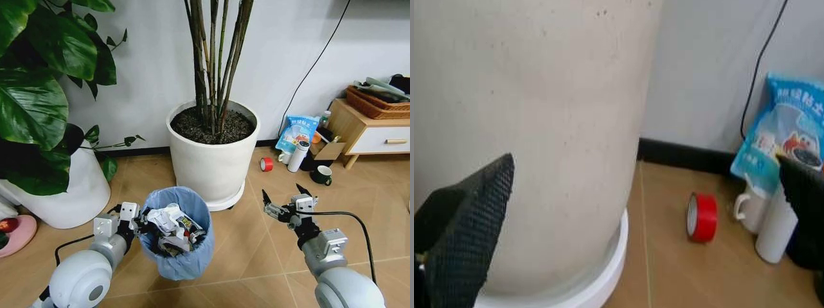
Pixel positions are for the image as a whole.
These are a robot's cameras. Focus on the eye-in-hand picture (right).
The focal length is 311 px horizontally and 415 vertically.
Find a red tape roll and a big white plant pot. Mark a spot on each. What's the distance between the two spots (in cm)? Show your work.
Red tape roll: pixel (699, 216), depth: about 75.4 cm
Big white plant pot: pixel (521, 99), depth: about 32.8 cm
Offset across the image: about 34.3 cm
Depth offset = 75.4 - 32.8 = 42.6 cm
Straight-line distance = sqrt(offset across the image^2 + depth offset^2) = sqrt(34.3^2 + 42.6^2) = 54.7 cm
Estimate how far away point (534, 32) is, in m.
0.301
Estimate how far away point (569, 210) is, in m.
0.418
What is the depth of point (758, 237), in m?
0.806
